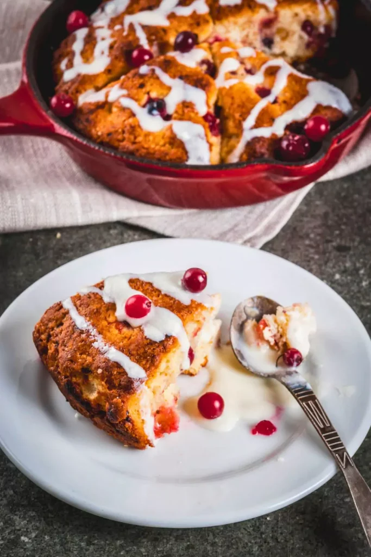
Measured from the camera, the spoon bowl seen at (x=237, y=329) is 52 cm away.
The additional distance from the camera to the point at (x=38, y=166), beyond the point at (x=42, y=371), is 17 cm.
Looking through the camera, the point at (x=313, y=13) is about 69 cm away.
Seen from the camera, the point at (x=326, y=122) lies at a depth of 62 cm.
